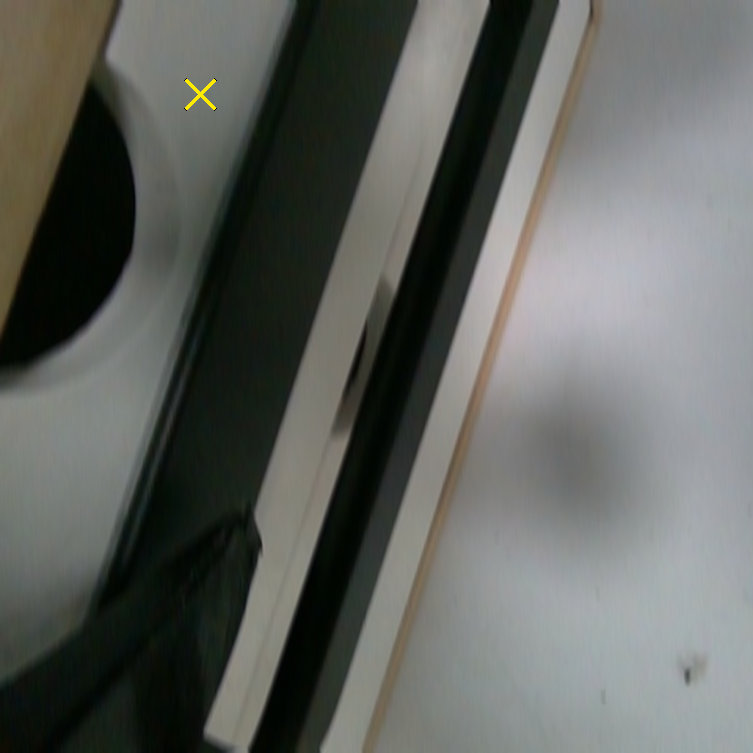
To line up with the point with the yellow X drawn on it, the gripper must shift left.
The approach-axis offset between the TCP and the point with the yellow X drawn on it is 16 millimeters.
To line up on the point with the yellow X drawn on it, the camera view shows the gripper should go up.
